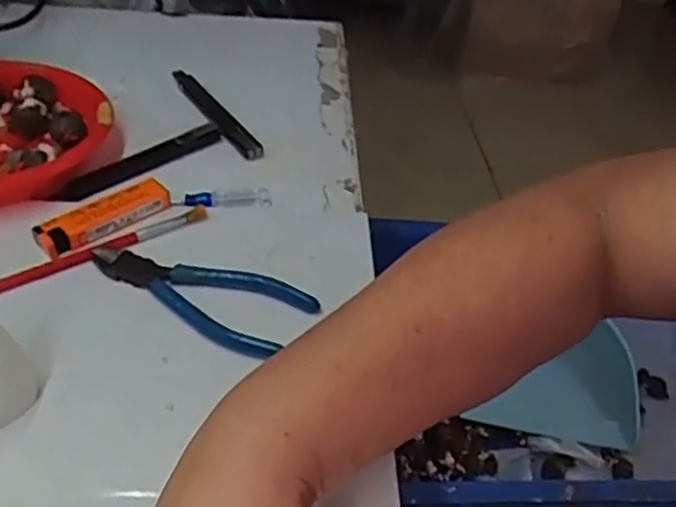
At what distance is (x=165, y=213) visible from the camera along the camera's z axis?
425mm

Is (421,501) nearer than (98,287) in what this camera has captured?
No

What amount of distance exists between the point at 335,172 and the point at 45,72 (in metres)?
0.22

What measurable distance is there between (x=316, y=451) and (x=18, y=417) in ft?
0.55

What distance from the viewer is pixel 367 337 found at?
244mm

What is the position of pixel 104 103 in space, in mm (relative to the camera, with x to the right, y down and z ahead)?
(-158, -101, 475)

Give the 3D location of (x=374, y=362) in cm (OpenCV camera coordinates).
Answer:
(1.3, 3.7, 24.1)

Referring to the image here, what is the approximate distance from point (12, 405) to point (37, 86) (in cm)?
26.2

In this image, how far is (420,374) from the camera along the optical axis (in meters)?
0.25

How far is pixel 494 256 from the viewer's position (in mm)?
268

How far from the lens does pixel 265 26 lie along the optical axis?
60.6 cm

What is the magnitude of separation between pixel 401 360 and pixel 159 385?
0.477 feet

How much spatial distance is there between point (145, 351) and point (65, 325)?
0.146ft

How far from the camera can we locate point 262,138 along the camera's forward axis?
49.6 cm

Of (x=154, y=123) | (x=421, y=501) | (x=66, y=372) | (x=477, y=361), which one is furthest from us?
(x=421, y=501)

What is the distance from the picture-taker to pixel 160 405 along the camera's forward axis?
1.091 ft

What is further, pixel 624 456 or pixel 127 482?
pixel 624 456

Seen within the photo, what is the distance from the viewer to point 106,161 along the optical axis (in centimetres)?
47.2

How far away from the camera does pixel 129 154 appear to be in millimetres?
479

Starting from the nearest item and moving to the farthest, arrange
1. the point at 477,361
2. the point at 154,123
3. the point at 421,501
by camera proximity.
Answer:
the point at 477,361 < the point at 154,123 < the point at 421,501

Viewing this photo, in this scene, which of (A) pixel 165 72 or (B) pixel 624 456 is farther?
(B) pixel 624 456

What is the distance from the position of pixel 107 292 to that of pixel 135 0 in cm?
38.5

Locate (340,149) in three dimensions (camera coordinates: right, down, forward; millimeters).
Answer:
(2, -74, 502)
